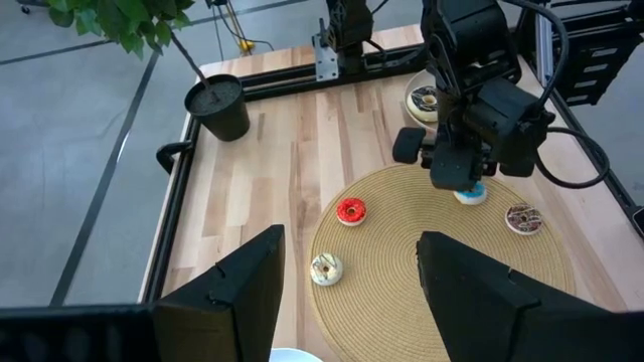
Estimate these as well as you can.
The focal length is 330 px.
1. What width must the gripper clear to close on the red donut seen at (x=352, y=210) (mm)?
About 48mm.
